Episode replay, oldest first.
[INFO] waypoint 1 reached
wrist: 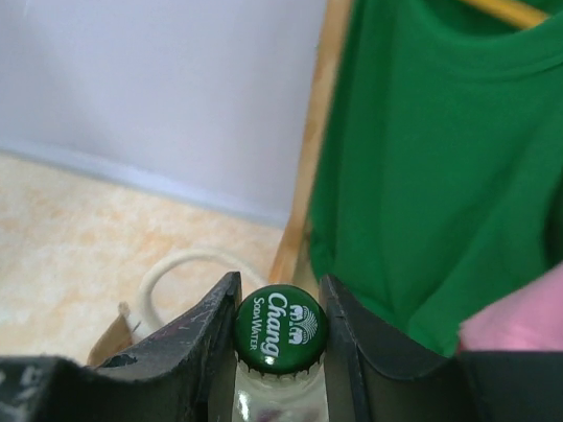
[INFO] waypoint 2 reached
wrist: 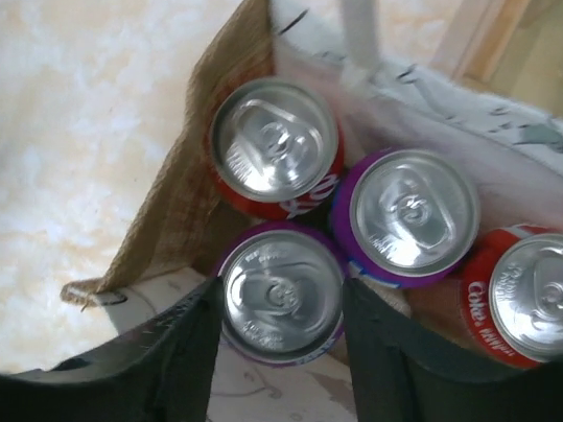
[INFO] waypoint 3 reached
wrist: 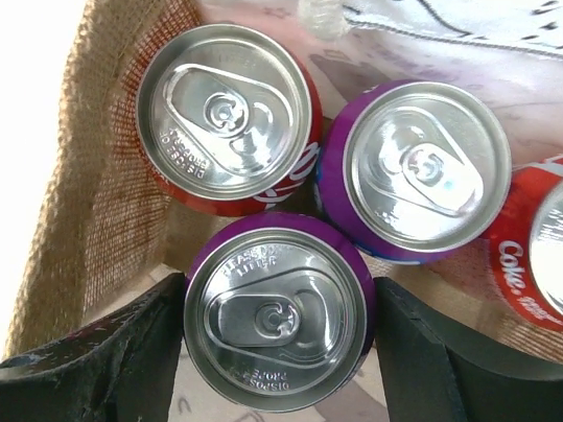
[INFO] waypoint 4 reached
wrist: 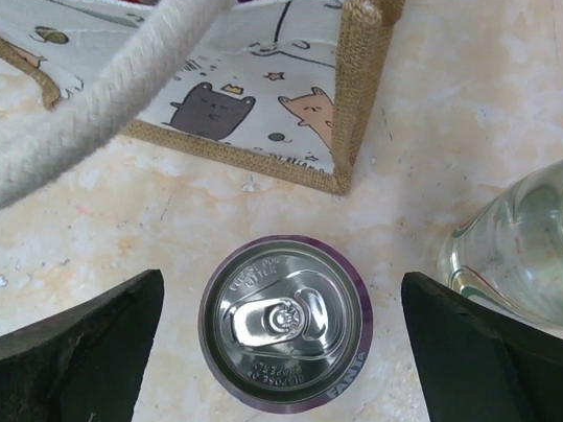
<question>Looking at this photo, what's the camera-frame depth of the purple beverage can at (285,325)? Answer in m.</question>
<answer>About 0.136 metres.</answer>
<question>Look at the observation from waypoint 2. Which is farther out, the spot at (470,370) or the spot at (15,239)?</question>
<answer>The spot at (15,239).</answer>
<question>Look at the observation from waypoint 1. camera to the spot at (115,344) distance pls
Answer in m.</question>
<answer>About 0.345 metres.</answer>
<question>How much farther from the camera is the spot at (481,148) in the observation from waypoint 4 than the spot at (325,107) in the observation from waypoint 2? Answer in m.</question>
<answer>0.093 metres.</answer>
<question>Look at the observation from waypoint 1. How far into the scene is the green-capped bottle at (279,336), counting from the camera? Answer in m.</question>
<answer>About 0.090 metres.</answer>
